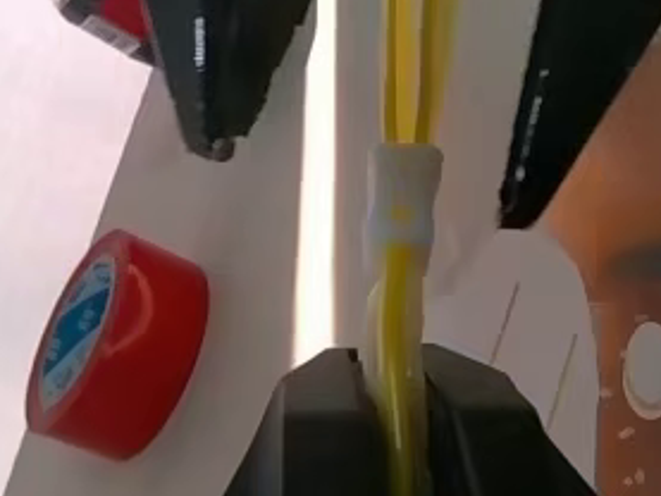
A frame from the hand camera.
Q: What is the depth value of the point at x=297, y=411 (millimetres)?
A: approx. 76 millimetres
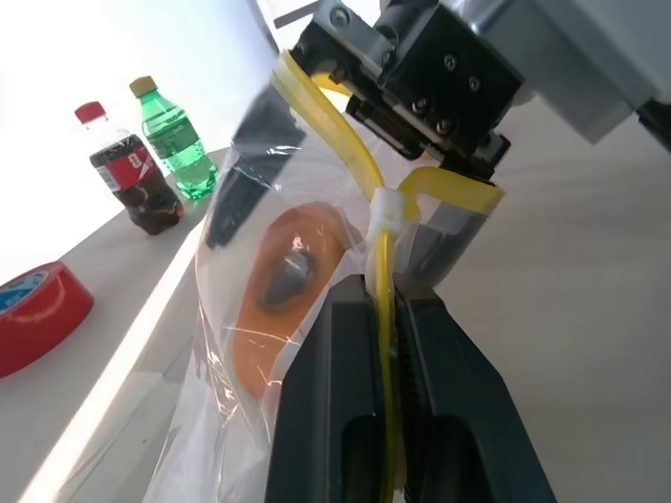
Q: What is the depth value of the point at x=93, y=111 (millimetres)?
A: approx. 446 millimetres
